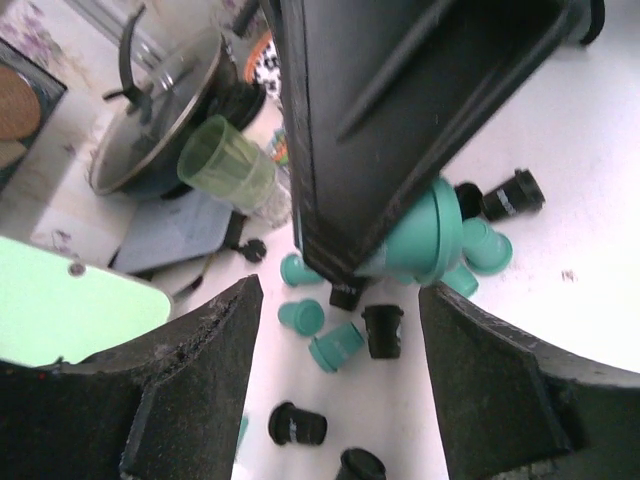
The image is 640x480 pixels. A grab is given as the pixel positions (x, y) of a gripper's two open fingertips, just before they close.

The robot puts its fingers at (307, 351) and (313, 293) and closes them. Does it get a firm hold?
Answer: Yes

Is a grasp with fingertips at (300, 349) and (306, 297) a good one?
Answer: Yes

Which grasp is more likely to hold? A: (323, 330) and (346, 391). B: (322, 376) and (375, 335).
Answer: A

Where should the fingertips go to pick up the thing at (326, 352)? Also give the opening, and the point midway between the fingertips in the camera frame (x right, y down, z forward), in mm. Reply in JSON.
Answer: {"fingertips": [[322, 376], [360, 318]], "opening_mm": 62, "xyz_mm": [19, 96, 354]}

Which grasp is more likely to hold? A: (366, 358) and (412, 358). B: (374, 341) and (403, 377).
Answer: A

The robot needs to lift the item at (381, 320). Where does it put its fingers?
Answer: [[381, 295], [395, 384]]

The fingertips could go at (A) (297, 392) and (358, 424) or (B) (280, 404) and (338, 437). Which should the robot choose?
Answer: B

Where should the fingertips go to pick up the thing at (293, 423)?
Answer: [[297, 463], [310, 394]]

